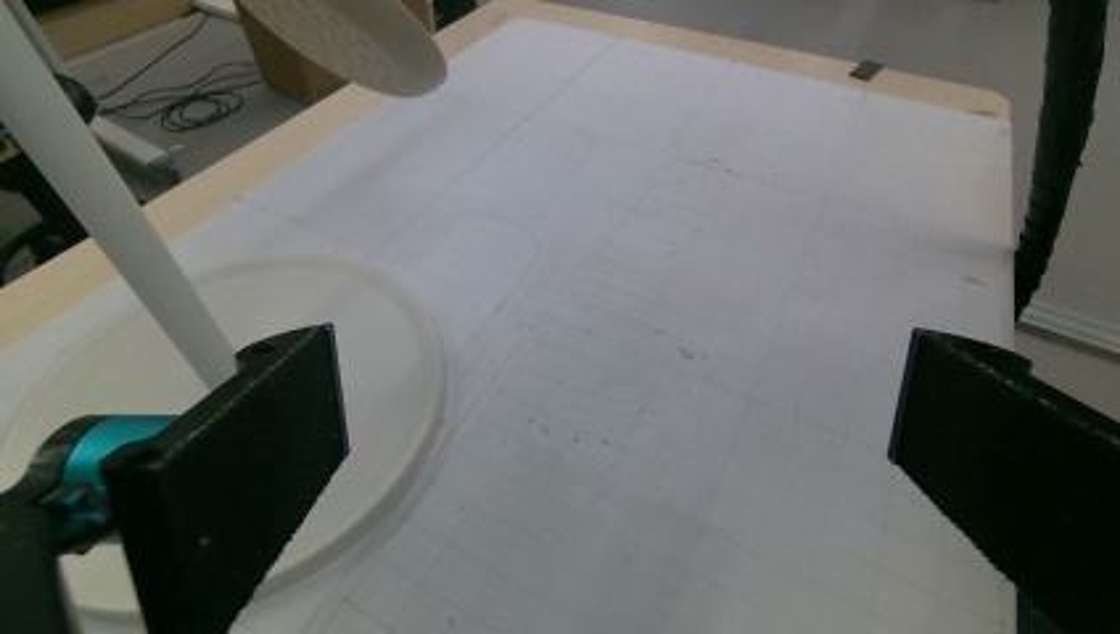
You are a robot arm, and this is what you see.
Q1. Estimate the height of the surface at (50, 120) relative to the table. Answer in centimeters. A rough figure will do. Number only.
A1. 16

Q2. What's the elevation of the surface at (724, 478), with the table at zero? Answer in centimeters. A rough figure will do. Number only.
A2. 0

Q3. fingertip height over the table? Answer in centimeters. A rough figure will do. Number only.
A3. 16

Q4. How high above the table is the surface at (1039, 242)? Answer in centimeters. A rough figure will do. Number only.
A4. 2

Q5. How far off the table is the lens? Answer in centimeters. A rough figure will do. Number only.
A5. 25

